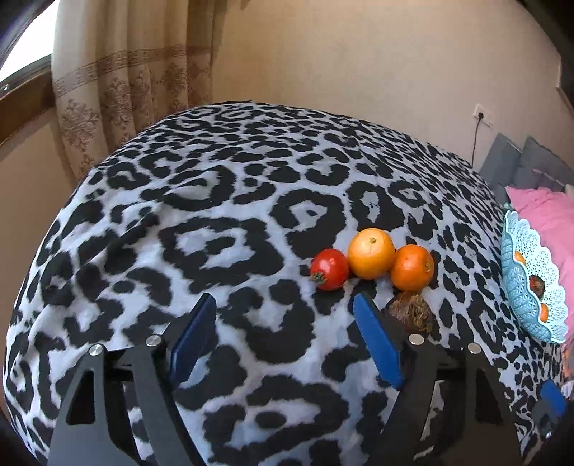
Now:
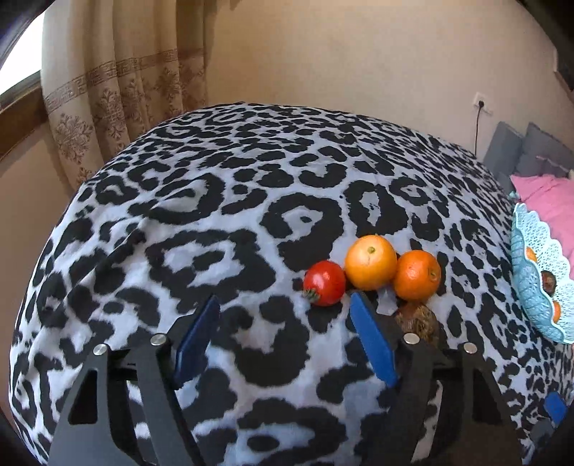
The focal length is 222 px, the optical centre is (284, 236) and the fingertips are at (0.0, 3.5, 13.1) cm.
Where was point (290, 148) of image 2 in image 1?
[296, 147]
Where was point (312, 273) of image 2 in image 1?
[319, 259]
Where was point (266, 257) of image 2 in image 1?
[275, 245]
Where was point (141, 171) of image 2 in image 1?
[152, 159]
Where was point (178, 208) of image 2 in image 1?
[191, 196]
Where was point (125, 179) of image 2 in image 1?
[136, 165]
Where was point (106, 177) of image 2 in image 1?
[117, 163]
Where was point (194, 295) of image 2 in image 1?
[206, 277]
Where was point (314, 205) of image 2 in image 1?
[319, 200]
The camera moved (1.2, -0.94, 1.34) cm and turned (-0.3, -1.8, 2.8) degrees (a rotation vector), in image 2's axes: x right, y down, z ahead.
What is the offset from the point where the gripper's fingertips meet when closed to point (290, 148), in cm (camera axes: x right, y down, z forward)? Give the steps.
Same point in image 1: (296, 147)
Lens distortion: small
Corrected for the turn = (296, 147) rotated by (0.3, 1.8, -2.8) degrees = (299, 145)
Disparity in x = 299 − 290 = 9 px, too small to triangulate
Depth by eye ≈ 26.5 cm
Right of the camera ≈ 0.7 cm
Down from the camera ≈ -11.2 cm
Offset = (right, down, depth) − fingertips = (0.7, -11.2, 26.5) − (0.0, 3.5, 13.1) = (0.7, -14.7, 13.4) cm
Between the fingers? no
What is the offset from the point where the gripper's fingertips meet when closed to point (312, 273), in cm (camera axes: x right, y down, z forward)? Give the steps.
Same point in image 1: (319, 259)
Lens distortion: small
Corrected for the turn = (319, 259) rotated by (0.3, 1.8, -2.8) degrees = (327, 256)
Disparity in y = 256 − 273 = -17 px
Pixels from centre = 256 − 236 = 20 px
Depth = (focal length × move down − pixels from centre × move ahead) ÷ disparity = (222 × (-0.94) − 20 × 1.34) ÷ (-17) = (-208.68 − 26.8) ÷ (-17) = -235.48 ÷ (-17) = 13.9 cm
Right of the camera = (x − centre x) × depth ÷ focal length = (312 − 284) × 13.9 ÷ 222 = 1.8 cm
Down from the camera = (y − centre y) × depth ÷ focal length = (273 − 236) × 13.9 ÷ 222 = 2.3 cm
Offset = (right, down, depth) − fingertips = (1.8, 2.3, 13.9) − (0.0, 3.5, 13.1) = (1.8, -1.2, 0.8) cm
Between the fingers? maybe
